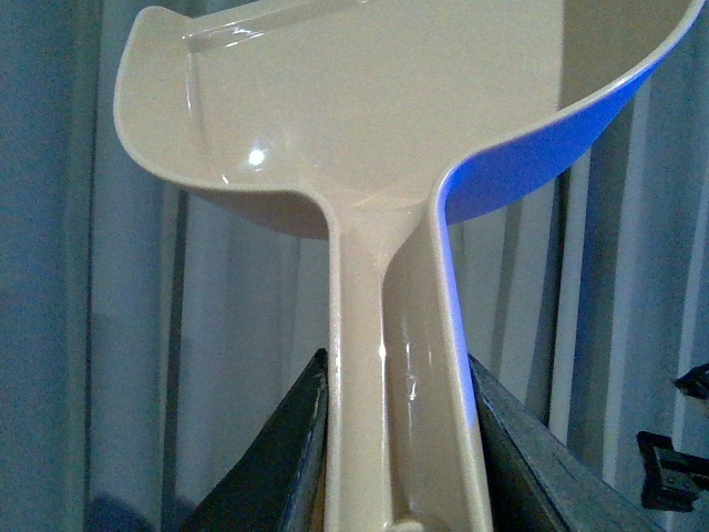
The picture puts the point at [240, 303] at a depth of 70 centimeters.
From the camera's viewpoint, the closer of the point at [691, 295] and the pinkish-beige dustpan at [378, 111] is the pinkish-beige dustpan at [378, 111].
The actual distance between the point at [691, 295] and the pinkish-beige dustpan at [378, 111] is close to 76 centimeters.
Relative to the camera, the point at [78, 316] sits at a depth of 65 centimeters.
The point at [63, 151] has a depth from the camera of 61 centimeters.
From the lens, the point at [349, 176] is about 19 centimeters away.
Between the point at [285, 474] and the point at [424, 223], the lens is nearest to the point at [285, 474].
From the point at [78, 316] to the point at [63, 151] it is 24 centimeters.
